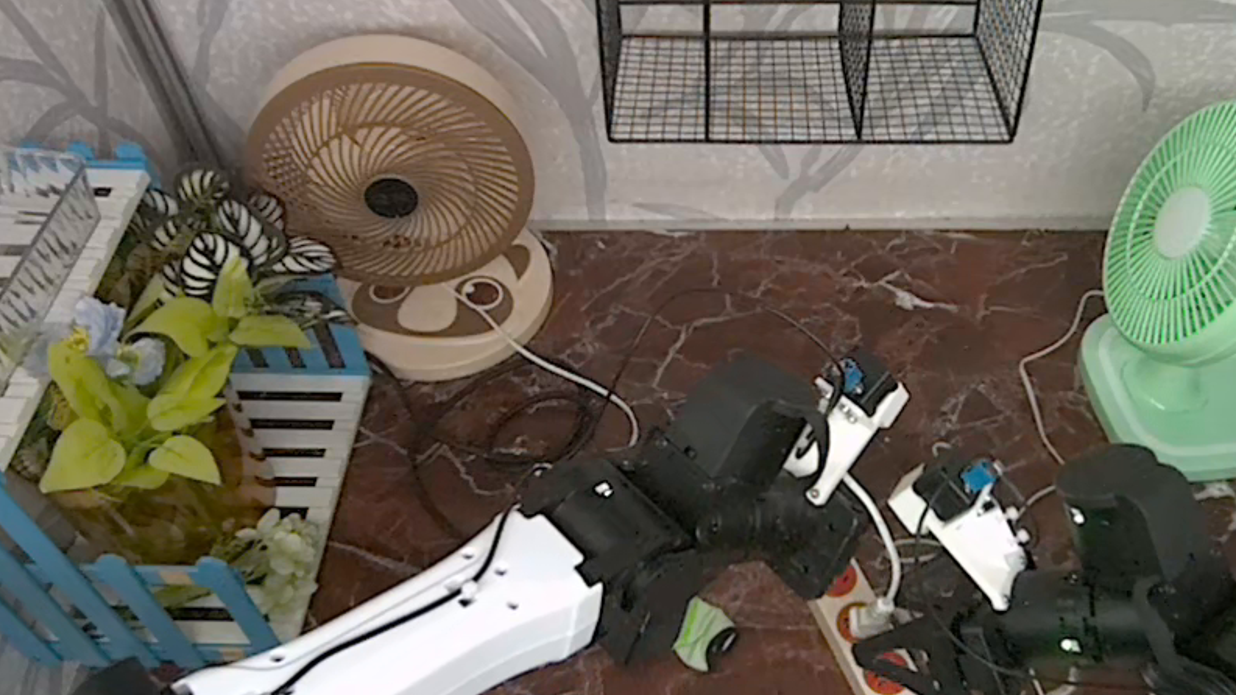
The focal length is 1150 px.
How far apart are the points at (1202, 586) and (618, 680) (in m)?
0.482
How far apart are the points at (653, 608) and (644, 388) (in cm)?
53.0
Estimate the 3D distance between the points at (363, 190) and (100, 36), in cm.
30.6
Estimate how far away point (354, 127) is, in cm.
91.6
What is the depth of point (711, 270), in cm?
120.4
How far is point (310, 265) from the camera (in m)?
0.871
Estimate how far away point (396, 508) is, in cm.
101.4
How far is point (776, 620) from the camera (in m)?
0.950
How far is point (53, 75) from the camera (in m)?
0.957
